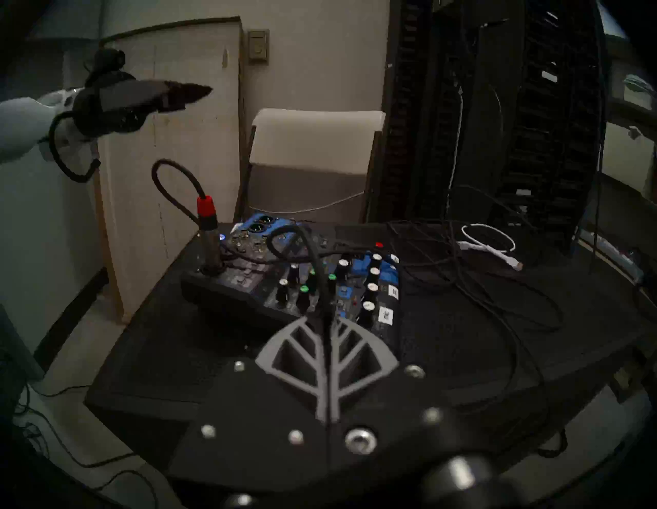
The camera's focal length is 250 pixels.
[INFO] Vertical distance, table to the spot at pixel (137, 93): 20.1 cm
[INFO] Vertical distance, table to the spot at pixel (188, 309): 0.0 cm
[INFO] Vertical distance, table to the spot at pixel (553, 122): 21.8 cm
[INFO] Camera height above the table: 18.1 cm
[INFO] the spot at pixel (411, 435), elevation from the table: 11.8 cm
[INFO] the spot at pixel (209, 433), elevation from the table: 11.6 cm
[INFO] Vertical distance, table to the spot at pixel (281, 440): 11.7 cm
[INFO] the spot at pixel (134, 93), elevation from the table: 20.1 cm
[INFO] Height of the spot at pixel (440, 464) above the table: 11.9 cm
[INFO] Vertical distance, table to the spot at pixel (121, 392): 0.0 cm
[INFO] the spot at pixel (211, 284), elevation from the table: 4.8 cm
